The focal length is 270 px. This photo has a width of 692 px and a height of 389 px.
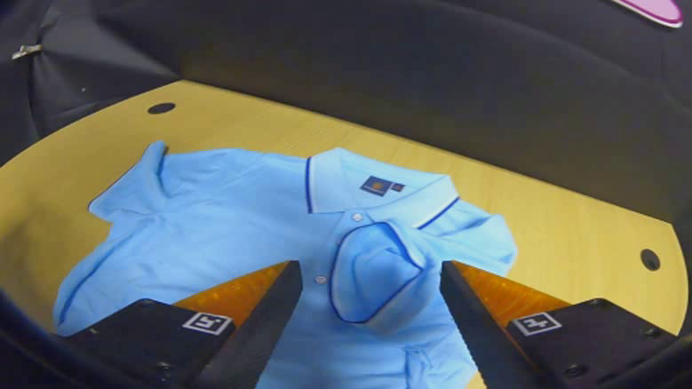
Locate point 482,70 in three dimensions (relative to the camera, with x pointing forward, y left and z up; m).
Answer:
(0.239, -0.150, 0.154)

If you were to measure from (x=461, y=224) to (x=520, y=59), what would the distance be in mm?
221

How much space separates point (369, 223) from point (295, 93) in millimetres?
283

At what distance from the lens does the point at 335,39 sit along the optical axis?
0.933ft

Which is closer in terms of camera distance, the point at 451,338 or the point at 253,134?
the point at 451,338

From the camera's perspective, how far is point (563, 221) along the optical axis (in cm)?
30.4

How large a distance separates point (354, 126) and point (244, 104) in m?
0.21

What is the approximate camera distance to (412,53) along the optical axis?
26.2cm

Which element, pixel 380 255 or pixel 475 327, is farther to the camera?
pixel 380 255

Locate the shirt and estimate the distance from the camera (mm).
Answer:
(218, 229), 241 mm

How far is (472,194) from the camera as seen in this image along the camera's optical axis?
1.077 feet

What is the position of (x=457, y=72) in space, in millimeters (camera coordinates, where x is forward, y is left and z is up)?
(257, -126, 157)

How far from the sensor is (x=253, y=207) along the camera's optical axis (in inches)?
10.58

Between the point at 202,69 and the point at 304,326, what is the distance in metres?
0.56

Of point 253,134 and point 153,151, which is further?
point 253,134

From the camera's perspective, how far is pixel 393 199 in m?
0.30

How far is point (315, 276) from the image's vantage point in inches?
8.61

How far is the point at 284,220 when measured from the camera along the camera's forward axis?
0.26m
